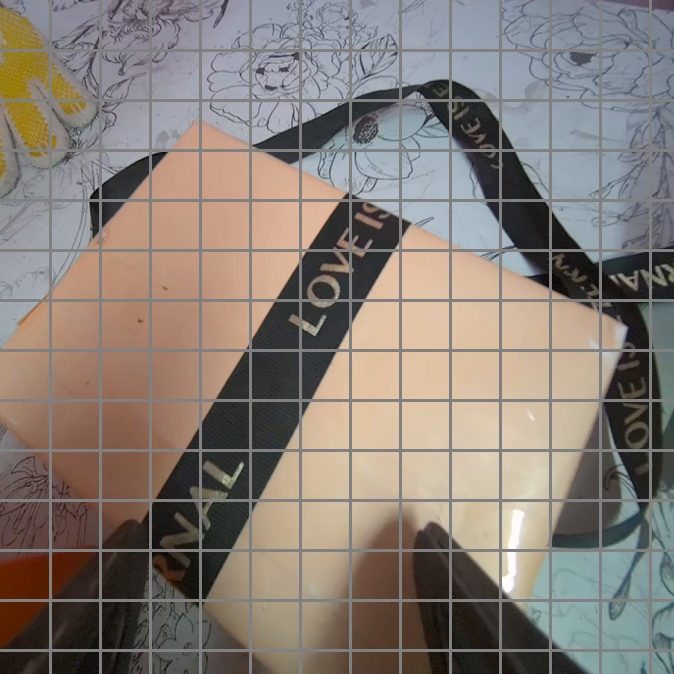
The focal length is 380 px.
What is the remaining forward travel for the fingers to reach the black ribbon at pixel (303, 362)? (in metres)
~0.036 m.
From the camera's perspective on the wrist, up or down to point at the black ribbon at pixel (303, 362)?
Up.
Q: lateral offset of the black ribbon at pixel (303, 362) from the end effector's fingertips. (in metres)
0.006 m to the right.
